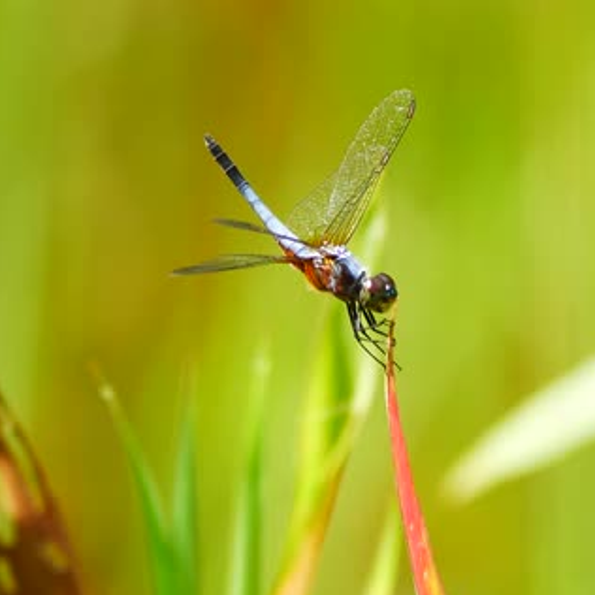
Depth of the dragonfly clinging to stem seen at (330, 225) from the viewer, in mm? 240 millimetres
